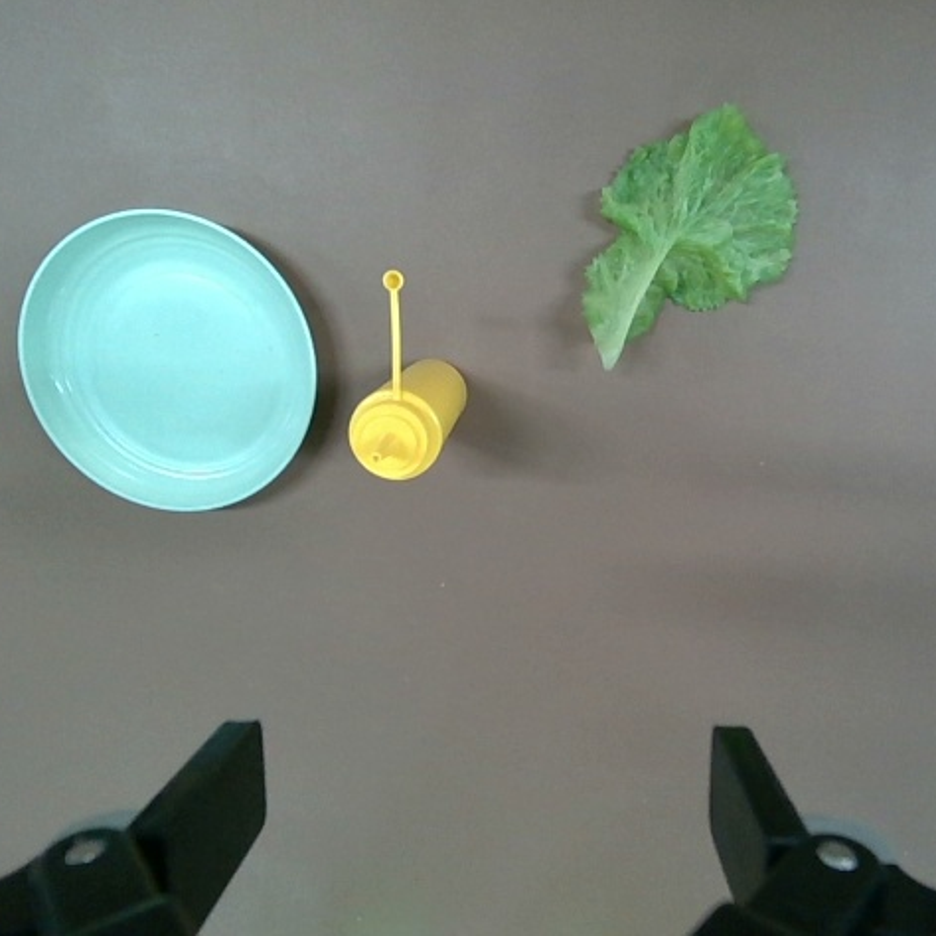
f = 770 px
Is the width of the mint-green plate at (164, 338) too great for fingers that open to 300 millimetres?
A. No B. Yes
A.

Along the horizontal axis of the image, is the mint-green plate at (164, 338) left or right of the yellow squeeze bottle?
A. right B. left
B.

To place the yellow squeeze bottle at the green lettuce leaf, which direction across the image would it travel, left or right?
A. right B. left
A.

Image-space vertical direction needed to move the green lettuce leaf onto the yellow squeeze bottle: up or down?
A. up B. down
B.

